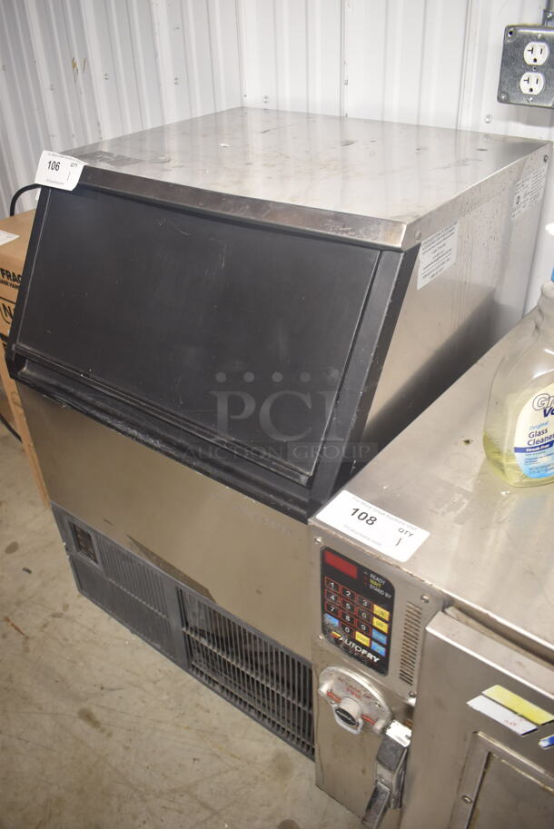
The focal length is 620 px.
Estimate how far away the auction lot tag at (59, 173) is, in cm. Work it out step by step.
Endpoints: (37, 166), (80, 176)
Actual size ≈ 6.7 cm
Apparent size = sqrt((80 - 37)^2 + (176 - 166)^2) = 44 px
Distance from the camera = focal length * actual size / apparent size = 620 * 6.7 / 44 = 94.4 cm
